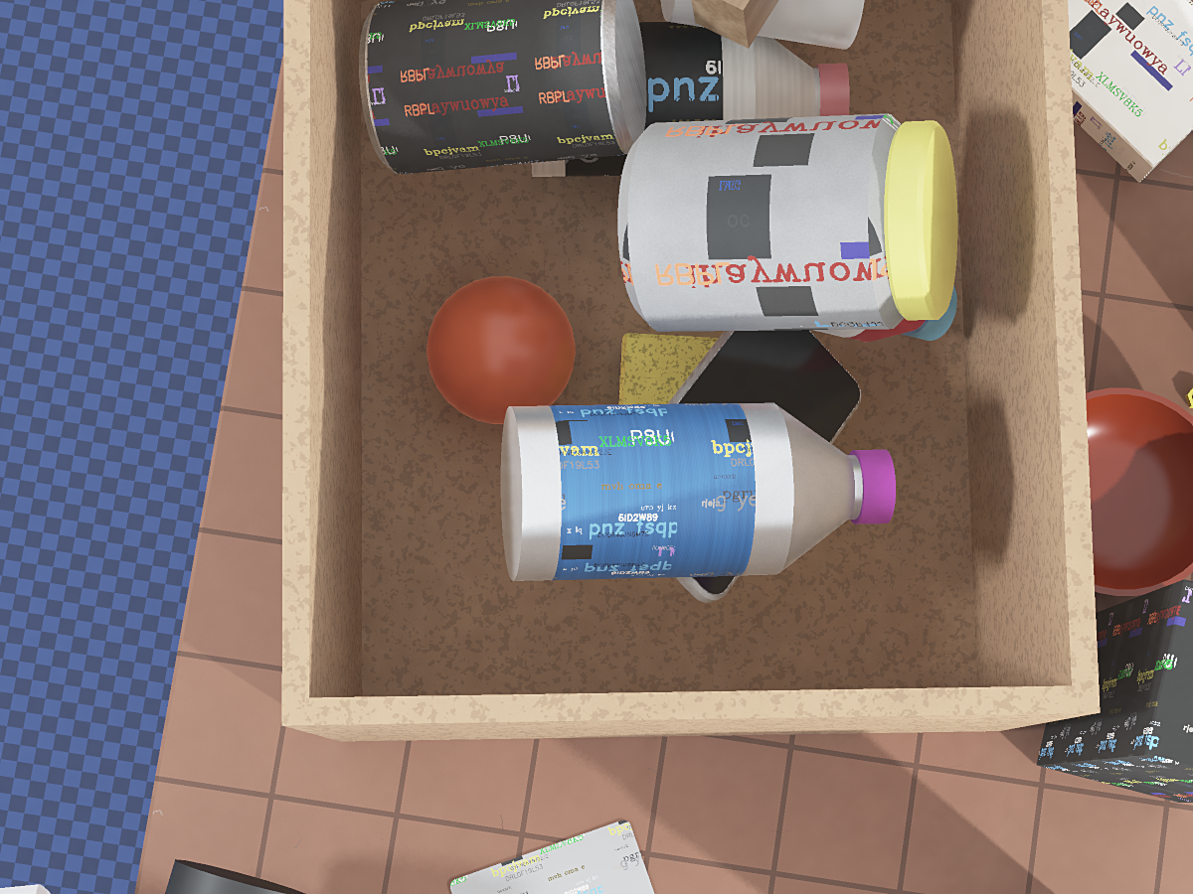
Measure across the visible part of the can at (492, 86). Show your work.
True size: about 12.3 cm
Endpoints: (360, 86), (645, 86)
Size in the image = 645 - 360 = 285 px
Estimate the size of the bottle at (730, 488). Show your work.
True size: about 15.7 cm
Endpoints: (501, 493), (895, 486)
Size in the image = sqrt((895 - 501)^2 + (493 - 486)^2) = 394 px
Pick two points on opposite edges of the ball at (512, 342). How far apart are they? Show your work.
True size: about 6.5 cm
Endpoints: (432, 375), (567, 320)
Size in the image = sqrt((567 - 432)^2 + (375 - 320)^2) = 146 px
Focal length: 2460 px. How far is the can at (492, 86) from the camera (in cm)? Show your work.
Depth = focal length * true size / size in the image = 2460 * 12.3 / 285 = 106.2 cm
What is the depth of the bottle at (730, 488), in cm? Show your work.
Depth = focal length * true size / size in the image = 2460 * 15.7 / 394 = 98.0 cm
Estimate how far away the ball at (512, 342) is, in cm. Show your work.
Depth = focal length * true size / size in the image = 2460 * 6.5 / 146 = 109.5 cm
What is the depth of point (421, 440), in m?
1.14
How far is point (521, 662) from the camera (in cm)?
112.0
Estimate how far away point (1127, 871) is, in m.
1.11
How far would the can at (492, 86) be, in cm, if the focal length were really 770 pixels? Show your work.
Depth = focal length * true size / size in the image = 770 * 12.3 / 285 = 33.2 cm
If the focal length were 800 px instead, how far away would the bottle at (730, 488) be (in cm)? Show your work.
Depth = focal length * true size / size in the image = 800 * 15.7 / 394 = 31.9 cm
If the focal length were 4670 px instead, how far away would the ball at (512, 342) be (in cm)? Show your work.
Depth = focal length * true size / size in the image = 4670 * 6.5 / 146 = 207.9 cm
